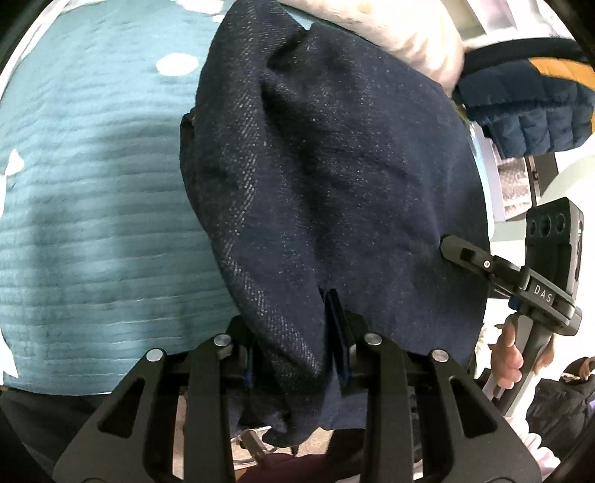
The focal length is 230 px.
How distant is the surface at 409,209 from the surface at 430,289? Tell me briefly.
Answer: Best guess: 6.9 cm.
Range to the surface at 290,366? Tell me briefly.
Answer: 7.5 cm or so.
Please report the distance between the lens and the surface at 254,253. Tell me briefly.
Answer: About 7.2 cm from the camera.
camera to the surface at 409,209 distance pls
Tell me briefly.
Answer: 12.5 cm or so.
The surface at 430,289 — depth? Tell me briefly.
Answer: Close to 15.0 cm.
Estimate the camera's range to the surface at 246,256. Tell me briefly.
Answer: It's roughly 7.1 cm from the lens.
